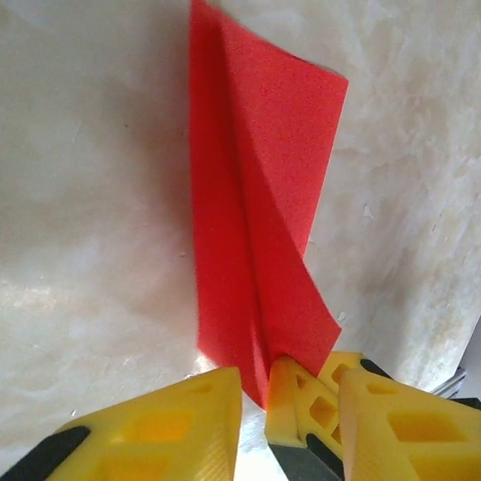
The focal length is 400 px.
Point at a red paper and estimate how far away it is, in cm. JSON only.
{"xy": [266, 107], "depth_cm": 15.0}
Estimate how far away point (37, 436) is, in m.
0.130
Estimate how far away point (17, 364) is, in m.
0.118
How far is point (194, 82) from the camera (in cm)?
12.5
